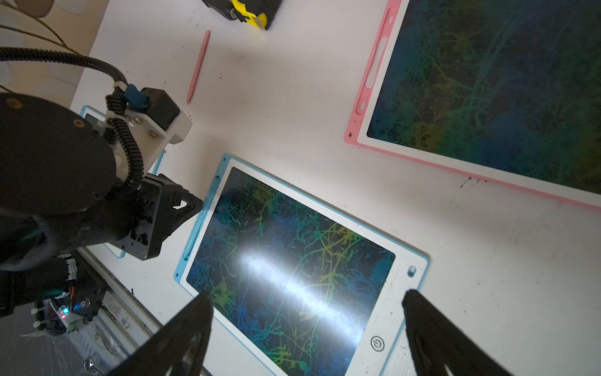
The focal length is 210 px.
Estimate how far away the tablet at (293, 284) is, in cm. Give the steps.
Actual size ≈ 28.1 cm
Edge pixels: (192, 232), (396, 338)
Size in pixels = sqrt((396 - 192)^2 + (338 - 232)^2) = 230 px
Depth = focal length * actual size / size in pixels = 210 * 28.1 / 230 = 25.7 cm
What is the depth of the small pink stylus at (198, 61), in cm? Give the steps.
Actual size ≈ 11.9 cm
Edge pixels: (187, 104), (208, 30)
Size in pixels = sqrt((208 - 187)^2 + (104 - 30)^2) = 77 px
Depth = focal length * actual size / size in pixels = 210 * 11.9 / 77 = 32.5 cm
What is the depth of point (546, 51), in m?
0.191
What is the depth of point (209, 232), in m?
0.294
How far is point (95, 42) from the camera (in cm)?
47.1
